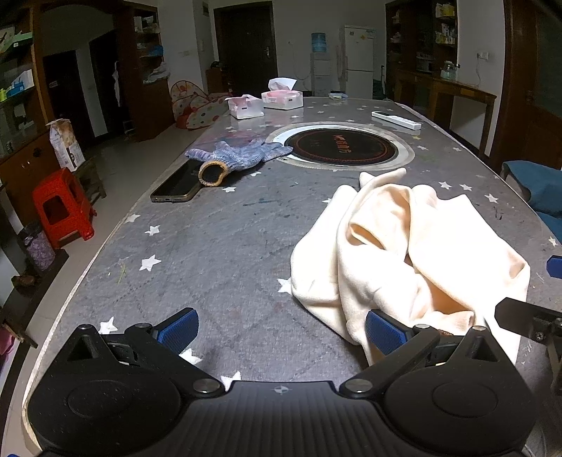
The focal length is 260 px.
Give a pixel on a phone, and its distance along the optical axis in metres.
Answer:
(177, 183), 0.393 metres

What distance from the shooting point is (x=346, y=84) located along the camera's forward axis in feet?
12.296

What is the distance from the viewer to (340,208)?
0.871 feet

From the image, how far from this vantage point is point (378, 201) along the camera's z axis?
239mm

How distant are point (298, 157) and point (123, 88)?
3.768m

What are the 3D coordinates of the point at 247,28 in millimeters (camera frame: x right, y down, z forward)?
(-631, -3918, 3419)

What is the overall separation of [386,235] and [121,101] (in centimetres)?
423.7

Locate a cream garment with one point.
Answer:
[404, 253]

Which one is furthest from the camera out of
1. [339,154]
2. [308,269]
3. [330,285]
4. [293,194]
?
[339,154]

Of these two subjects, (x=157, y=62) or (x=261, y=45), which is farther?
(x=261, y=45)

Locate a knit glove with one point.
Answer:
(239,156)

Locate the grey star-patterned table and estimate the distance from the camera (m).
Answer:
[218, 253], 0.272 m

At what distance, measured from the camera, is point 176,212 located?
0.340 meters

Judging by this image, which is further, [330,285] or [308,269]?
[308,269]

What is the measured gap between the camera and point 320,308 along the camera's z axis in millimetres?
199

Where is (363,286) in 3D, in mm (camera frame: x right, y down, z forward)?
(51, 25, 159)

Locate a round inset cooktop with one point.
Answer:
(342, 146)

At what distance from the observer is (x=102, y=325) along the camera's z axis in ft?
0.666

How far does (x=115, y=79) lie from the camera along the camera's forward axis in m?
2.649

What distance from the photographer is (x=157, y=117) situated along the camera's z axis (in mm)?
3186

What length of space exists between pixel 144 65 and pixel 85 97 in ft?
5.188

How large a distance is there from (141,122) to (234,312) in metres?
3.877

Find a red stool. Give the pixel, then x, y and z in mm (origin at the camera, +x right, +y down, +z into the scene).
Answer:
[61, 207], at (-1513, -269, 1296)
